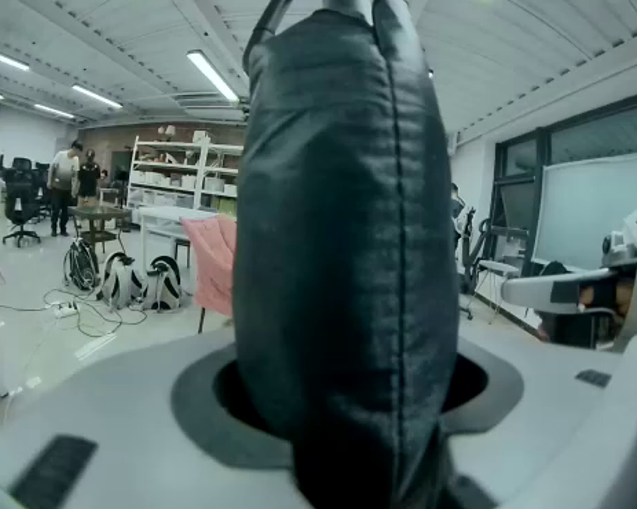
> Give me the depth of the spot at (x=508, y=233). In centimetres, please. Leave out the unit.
224.9
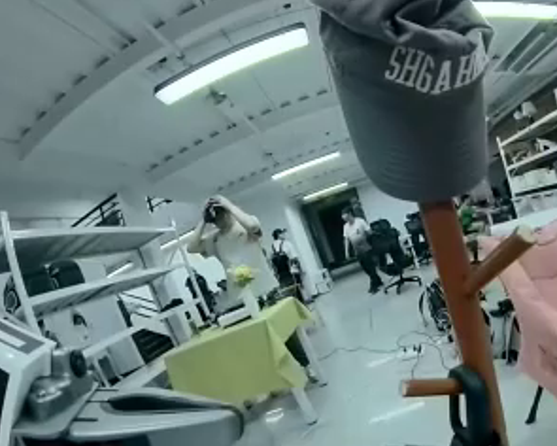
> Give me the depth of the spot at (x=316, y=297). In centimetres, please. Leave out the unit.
509.4
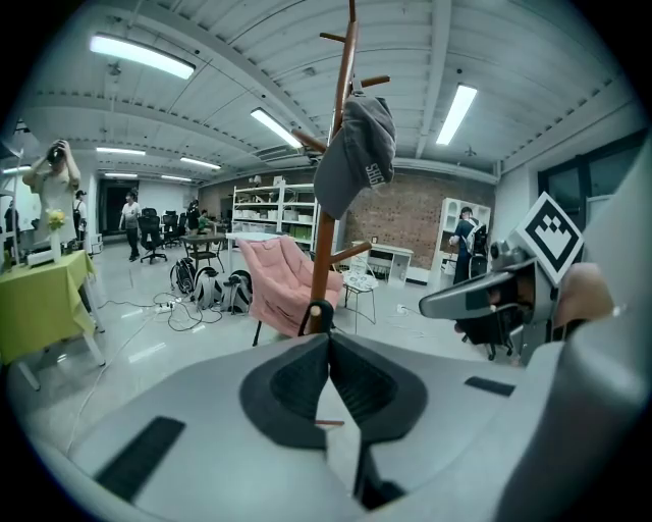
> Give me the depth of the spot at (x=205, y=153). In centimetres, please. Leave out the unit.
288.7
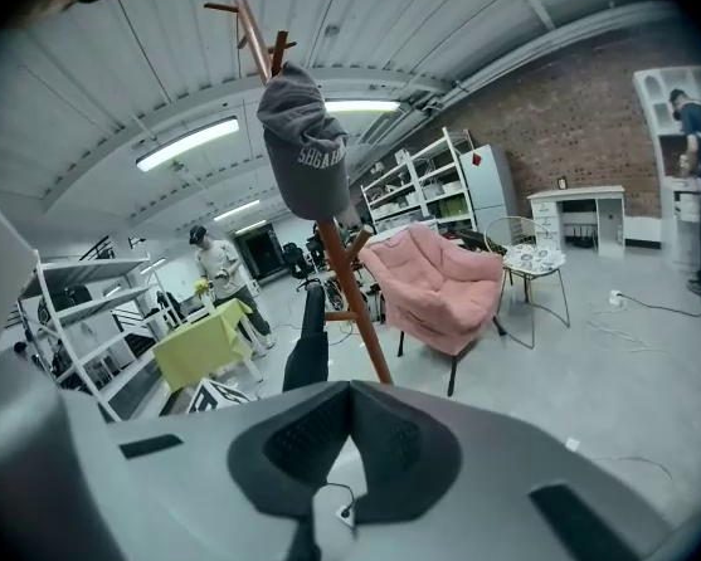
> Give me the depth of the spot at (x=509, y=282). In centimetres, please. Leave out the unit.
155.3
